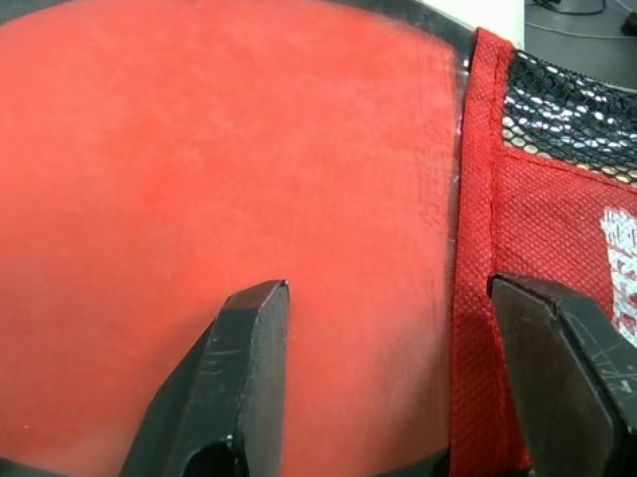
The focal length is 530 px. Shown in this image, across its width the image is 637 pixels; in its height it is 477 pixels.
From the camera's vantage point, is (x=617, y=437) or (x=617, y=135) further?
(x=617, y=135)

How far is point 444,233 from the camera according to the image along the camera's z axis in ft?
0.407

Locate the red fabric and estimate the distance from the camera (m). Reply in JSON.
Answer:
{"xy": [153, 192], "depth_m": 0.129}

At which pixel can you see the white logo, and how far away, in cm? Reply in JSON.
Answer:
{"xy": [634, 274], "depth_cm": 12.0}

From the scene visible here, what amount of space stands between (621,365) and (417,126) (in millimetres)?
88

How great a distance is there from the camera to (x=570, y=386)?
7.2 centimetres

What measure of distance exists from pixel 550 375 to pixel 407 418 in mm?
31

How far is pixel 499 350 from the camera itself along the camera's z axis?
0.107 m

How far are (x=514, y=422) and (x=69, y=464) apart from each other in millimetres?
82

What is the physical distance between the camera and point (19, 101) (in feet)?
0.459

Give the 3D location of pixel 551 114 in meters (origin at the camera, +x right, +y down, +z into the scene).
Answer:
(0.067, -0.036, 0.148)

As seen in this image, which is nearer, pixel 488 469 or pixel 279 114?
pixel 488 469

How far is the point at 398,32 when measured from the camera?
0.163 m

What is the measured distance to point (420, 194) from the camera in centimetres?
13.0

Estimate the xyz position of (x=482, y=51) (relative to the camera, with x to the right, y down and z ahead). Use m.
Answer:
(0.049, -0.057, 0.157)

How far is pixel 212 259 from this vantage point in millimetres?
122

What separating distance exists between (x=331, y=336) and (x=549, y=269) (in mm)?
51

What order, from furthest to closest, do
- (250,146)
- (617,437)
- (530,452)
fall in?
1. (250,146)
2. (530,452)
3. (617,437)

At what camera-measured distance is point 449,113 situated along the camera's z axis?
0.146 metres
